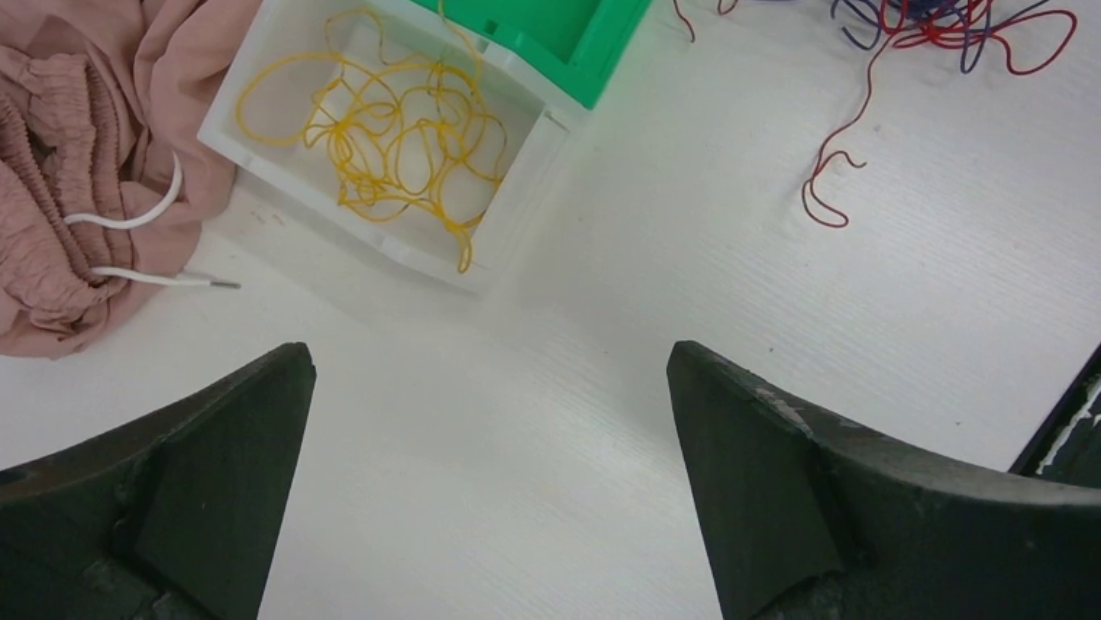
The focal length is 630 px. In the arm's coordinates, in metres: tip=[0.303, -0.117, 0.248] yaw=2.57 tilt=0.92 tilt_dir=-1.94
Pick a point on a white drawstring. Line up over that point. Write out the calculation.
White drawstring: pixel (141, 219)
Spot straight below the gripper: (592, 308)
Gap right in the picture ≈ -0.269 m
Gap up in the picture ≈ 0.058 m
Picture right, in the arm's axes = (cos(yaw), sin(yaw)) = (cos(2.57), sin(2.57)) = (-0.841, 0.541)
Picture up, in the arm's axes = (-sin(yaw), cos(yaw)) = (-0.541, -0.841)
Move = gap right × picture right + gap up × picture up = -0.269 × (-0.841, 0.541) + 0.058 × (-0.541, -0.841) = (0.195, -0.194) m
Target = tip + move = (0.303, -0.117) + (0.195, -0.194) = (0.498, -0.311) m
Distance to move = √(0.195² + (-0.194)²) = 0.275 m
Lined up to begin with (within 0.02 m)? 0.275 ≥ 0.02, so no
